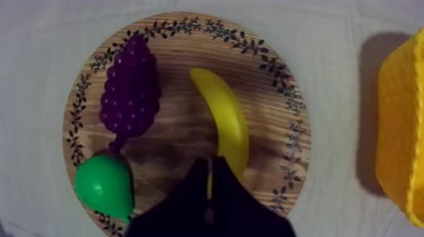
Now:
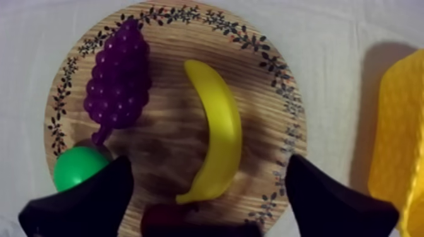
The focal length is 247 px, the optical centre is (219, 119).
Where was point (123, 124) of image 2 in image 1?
[138, 132]
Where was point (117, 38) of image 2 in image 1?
[125, 53]
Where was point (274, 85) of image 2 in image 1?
[275, 85]
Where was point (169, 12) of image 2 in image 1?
[171, 25]
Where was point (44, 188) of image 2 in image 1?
[65, 197]
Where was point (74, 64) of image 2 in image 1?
[87, 80]
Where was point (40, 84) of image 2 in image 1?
[56, 101]
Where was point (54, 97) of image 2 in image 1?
[70, 112]
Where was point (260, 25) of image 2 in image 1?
[257, 29]
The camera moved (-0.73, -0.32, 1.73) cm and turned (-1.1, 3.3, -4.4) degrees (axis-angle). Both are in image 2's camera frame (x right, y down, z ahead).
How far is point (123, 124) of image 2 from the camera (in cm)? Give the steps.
In image 1: (138, 132)
Lens distortion: too large to triangulate
Estimated depth ≈ 22.6 cm
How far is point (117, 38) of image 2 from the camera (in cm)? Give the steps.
In image 1: (125, 53)
Lens distortion: too large to triangulate
Estimated depth ≈ 21.4 cm
